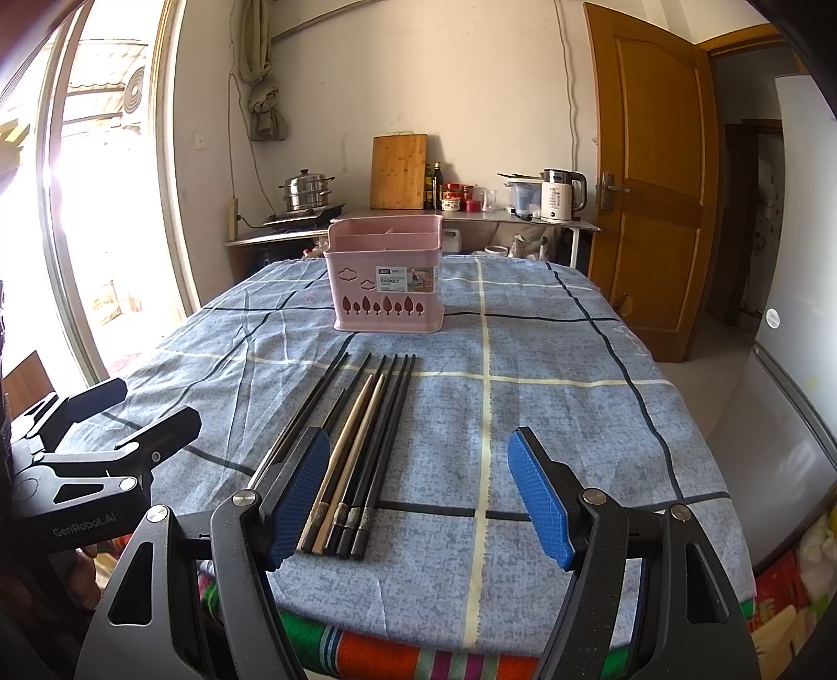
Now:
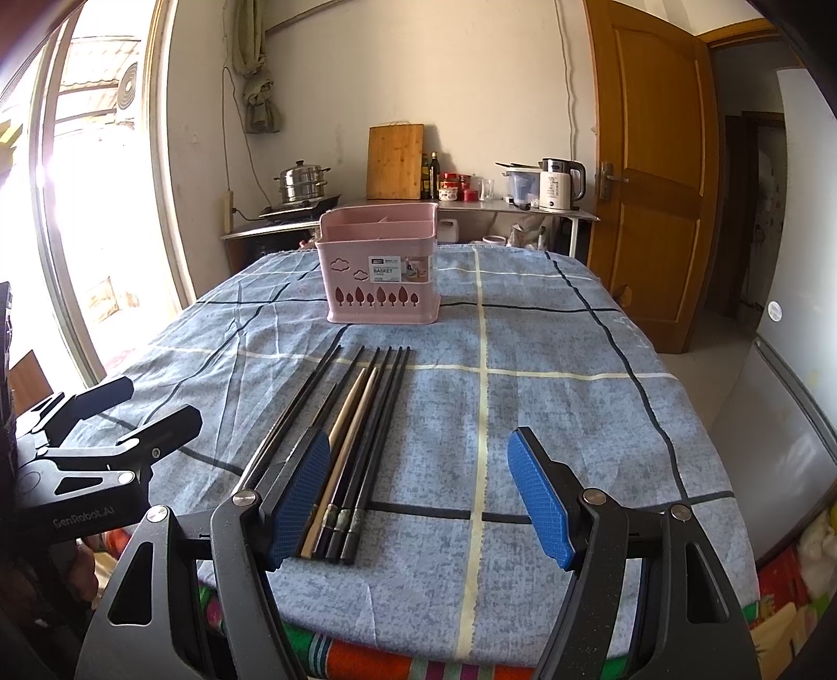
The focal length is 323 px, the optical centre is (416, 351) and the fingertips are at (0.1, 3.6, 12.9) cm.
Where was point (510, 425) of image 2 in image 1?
[511, 429]
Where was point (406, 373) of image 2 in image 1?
[412, 379]
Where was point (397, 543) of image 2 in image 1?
[405, 540]
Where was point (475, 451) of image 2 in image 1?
[479, 453]
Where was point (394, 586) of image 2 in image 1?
[402, 580]
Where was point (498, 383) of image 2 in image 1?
[500, 389]
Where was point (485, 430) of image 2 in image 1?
[488, 434]
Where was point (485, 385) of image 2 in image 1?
[488, 391]
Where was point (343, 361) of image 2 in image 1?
[351, 368]
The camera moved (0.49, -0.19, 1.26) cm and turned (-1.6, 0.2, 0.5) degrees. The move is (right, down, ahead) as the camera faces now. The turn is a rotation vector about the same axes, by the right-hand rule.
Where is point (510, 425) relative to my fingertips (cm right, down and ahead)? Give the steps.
Same point in image 1: (511, 429)
Lens distortion: small
Without the rotation = (511, 429) rotated by (1.6, -0.2, -0.5) degrees = (510, 419)
Parallax in y = 419 - 425 = -6 px, too small to triangulate
Estimated depth: about 25.0 cm
Right of the camera: about 7.7 cm
Down from the camera: about 6.0 cm
From the fingertips = (right, down, depth) - fingertips = (7.7, 6.0, 25.0) - (0.1, 3.6, 12.9) = (7.6, 2.4, 12.1) cm
Between the fingers? no
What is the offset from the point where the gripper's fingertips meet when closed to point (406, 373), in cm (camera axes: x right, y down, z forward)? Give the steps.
Same point in image 1: (412, 379)
Lens distortion: small
Without the rotation = (412, 379) rotated by (1.6, -0.2, -0.5) degrees = (411, 370)
Parallax in x = 411 - 406 = 5 px, too small to triangulate
Estimated depth: about 31.7 cm
Right of the camera = (x - centre x) * depth / focal length = (406 - 416) * 31.7 / 323 = -1.0 cm
Down from the camera = (y - centre y) * depth / focal length = (373 - 351) * 31.7 / 323 = 2.2 cm
From the fingertips = (right, down, depth) - fingertips = (-1.0, 2.2, 31.7) - (0.1, 3.6, 12.9) = (-1.1, -1.4, 18.8) cm
Between the fingers? no
